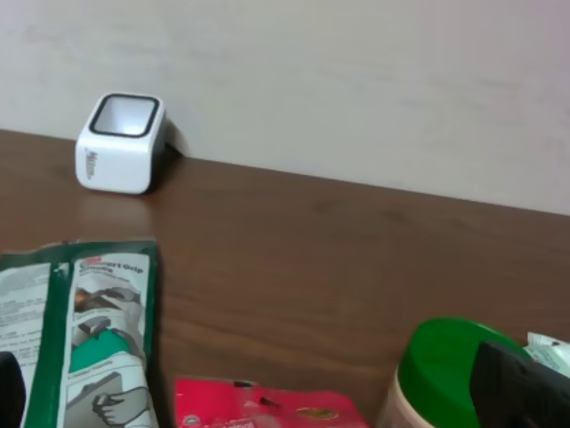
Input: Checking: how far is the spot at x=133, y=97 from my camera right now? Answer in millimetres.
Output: Maybe 550 millimetres.
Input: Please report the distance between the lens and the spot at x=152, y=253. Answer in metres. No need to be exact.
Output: The depth is 0.38 metres.
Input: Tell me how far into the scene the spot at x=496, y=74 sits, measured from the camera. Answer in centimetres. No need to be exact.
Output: I'd say 55 centimetres.
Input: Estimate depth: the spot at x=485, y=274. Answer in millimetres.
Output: About 465 millimetres.
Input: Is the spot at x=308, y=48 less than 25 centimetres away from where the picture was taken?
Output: No.
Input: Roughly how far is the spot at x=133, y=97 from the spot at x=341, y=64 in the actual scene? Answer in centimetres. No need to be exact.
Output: Close to 26 centimetres.
